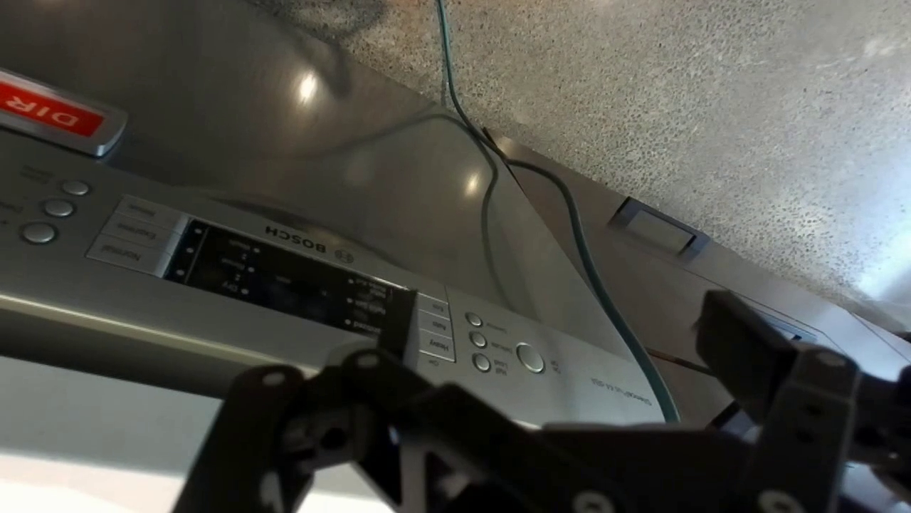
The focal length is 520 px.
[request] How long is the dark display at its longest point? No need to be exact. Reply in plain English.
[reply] Based on the photo, the length of the dark display is estimated at 11 cm.
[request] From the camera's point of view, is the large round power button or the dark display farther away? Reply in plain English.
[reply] Looking at the dark display and the large round power button, the one further back is the large round power button.
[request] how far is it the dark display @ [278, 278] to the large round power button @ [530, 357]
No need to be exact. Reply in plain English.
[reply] Taking depth into account, the dark display and the large round power button are 16 cm apart.
